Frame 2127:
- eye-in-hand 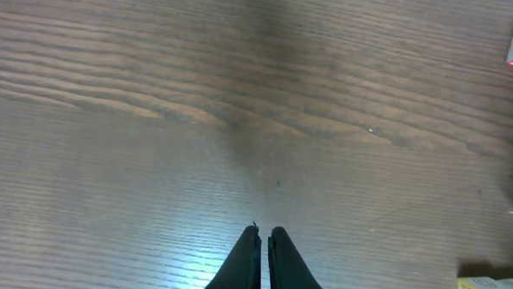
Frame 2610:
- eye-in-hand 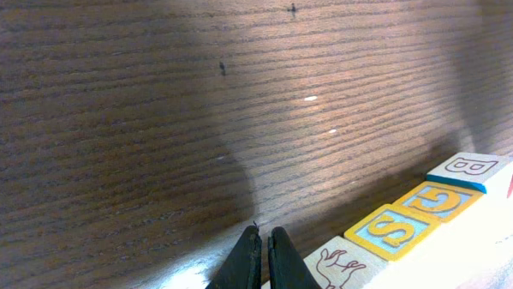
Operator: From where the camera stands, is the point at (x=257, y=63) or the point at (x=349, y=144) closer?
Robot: The point at (x=257, y=63) is in front.
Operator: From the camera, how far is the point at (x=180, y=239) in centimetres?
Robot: That's 9.8cm.
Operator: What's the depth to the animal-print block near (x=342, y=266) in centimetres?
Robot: I'd estimate 10.5cm.
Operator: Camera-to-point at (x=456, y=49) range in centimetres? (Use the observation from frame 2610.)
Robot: About 14.9cm.
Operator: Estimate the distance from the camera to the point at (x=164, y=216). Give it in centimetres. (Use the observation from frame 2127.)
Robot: About 25.3cm from the camera.
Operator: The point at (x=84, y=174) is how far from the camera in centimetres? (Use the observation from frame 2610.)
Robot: About 8.5cm from the camera.
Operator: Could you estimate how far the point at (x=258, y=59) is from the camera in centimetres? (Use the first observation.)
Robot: Roughly 26.9cm from the viewpoint.
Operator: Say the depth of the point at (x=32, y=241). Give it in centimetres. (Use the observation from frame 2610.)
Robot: Roughly 8.1cm.
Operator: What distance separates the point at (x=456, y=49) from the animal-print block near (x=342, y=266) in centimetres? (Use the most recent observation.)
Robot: That's roughly 13.3cm.
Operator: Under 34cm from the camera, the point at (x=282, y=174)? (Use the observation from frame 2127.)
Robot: yes
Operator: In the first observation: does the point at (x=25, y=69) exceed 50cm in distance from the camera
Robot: no
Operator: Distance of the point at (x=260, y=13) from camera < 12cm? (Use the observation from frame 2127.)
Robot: no
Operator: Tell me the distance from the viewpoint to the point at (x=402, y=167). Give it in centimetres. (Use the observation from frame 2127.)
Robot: It's 26.7cm away.
